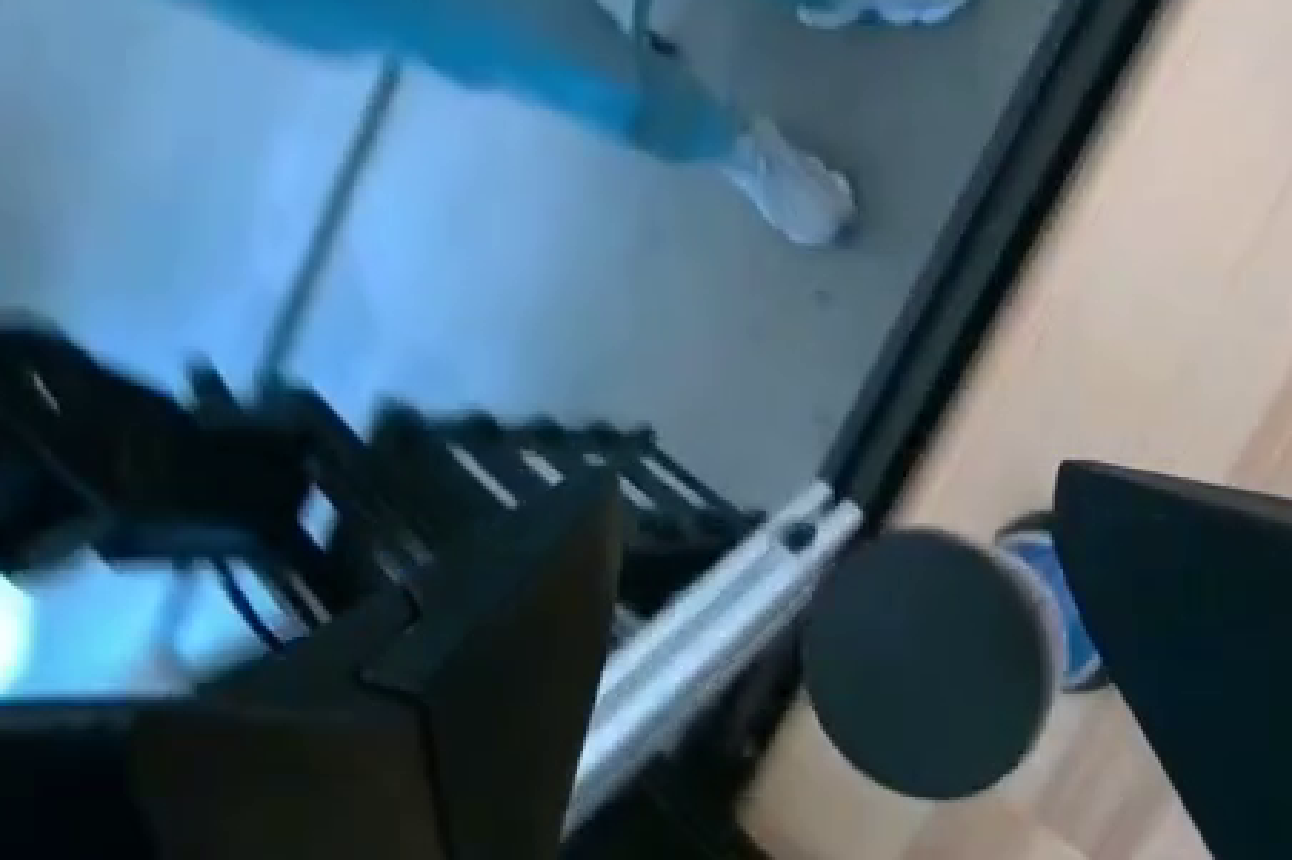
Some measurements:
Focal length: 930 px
Does the lone black cylinder fit in 0.023 m of space side to side?
1) No
2) Yes
-> 1
